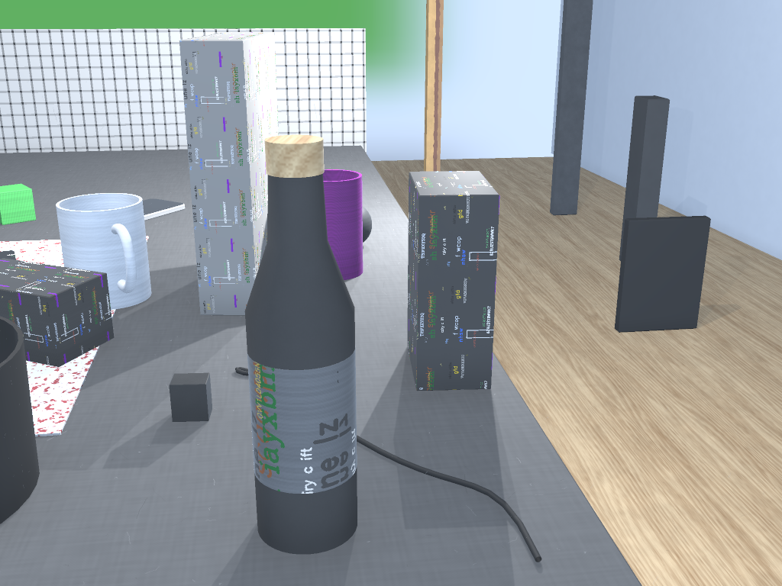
Kindly provide the distance between the box seen at x=451, y=278 and the block seen at x=191, y=397.
A. 8 inches
B. 6 inches
A
At what distance from the camera does the box seen at x=451, y=278 appear?
A. 26 inches
B. 16 inches
A
Quick one: depth of the bottle seen at x=302, y=363?
A. 17 inches
B. 12 inches
A
Depth to pixel x=755, y=299, please.
A. 115 inches
B. 55 inches
A
